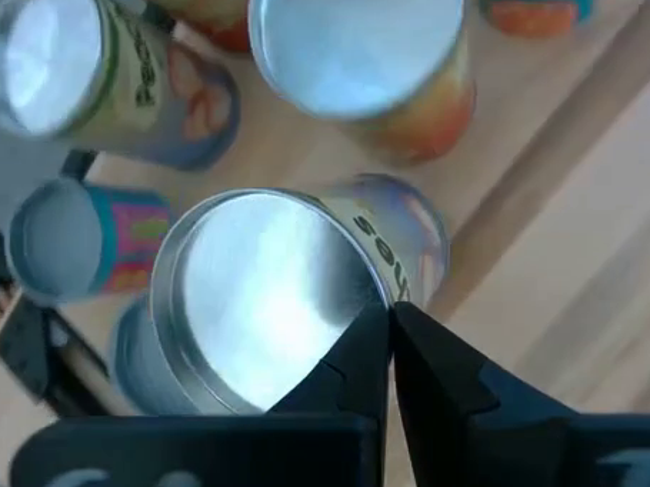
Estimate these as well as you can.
### What is the depth value of the spot at pixel (203, 166)? In cm, please.
27.7

### Okay, how far behind the spot at pixel (215, 226) does the spot at pixel (133, 332) sit? In cm, please.
10.7

### Between the spot at pixel (282, 310) and the spot at pixel (505, 319), which is further from where the shot was taken?
spot at pixel (505, 319)

### In this picture, how far from the camera is the spot at pixel (319, 69)? In cm, please.
14.4

### What is the distance between the camera and the spot at pixel (106, 182)? In cm, please.
30.7

### What's the distance between the spot at pixel (106, 182) and the spot at pixel (215, 226)? In cm, please.
21.2

